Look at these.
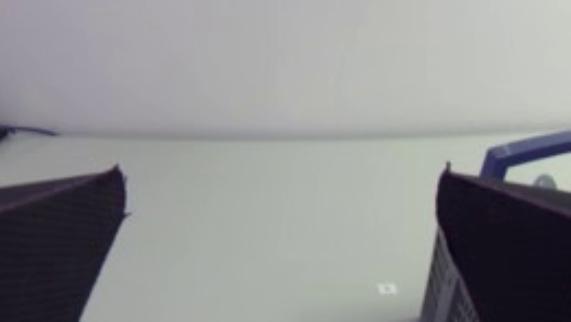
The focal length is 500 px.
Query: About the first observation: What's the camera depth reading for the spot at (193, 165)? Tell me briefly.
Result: 73.2 cm.
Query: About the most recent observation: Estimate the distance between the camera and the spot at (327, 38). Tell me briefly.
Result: The spot at (327, 38) sits about 76.3 cm away.
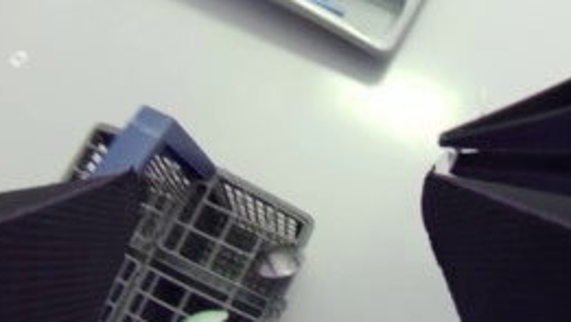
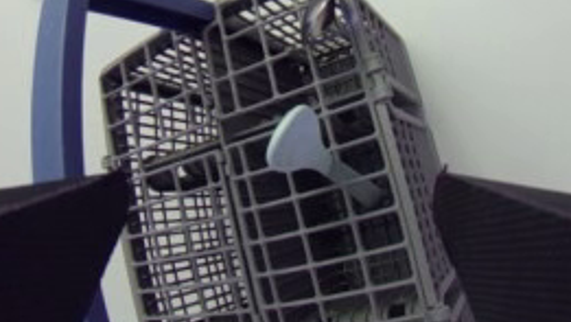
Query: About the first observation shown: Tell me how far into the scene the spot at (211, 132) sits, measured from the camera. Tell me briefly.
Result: That's 82.3 cm.
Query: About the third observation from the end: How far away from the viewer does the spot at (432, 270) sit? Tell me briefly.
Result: Maybe 41.4 cm.
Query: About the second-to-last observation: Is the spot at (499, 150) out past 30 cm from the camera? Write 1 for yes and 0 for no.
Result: 0
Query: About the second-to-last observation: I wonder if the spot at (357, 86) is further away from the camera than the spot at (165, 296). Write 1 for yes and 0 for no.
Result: 1
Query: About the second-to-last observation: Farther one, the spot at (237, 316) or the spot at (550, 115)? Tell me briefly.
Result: I'd go with the spot at (237, 316).
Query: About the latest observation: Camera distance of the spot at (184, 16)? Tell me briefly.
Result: Approximately 21.0 cm.
